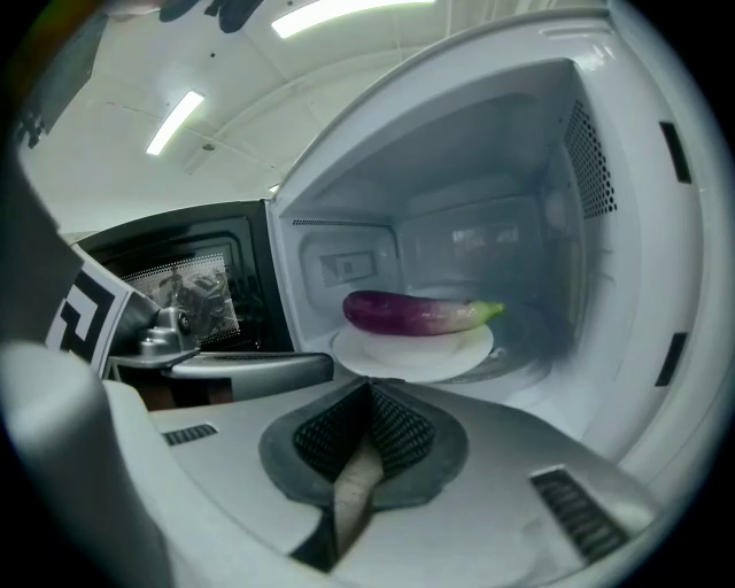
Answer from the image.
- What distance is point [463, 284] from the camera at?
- About 32 cm.
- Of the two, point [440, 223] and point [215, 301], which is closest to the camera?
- Point [215, 301].
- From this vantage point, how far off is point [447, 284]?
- It's 35 cm away.
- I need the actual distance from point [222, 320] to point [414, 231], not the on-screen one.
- It comes to 37 cm.
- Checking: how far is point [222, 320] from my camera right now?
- Depth: 18 cm.
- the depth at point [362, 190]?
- Looks like 18 cm.
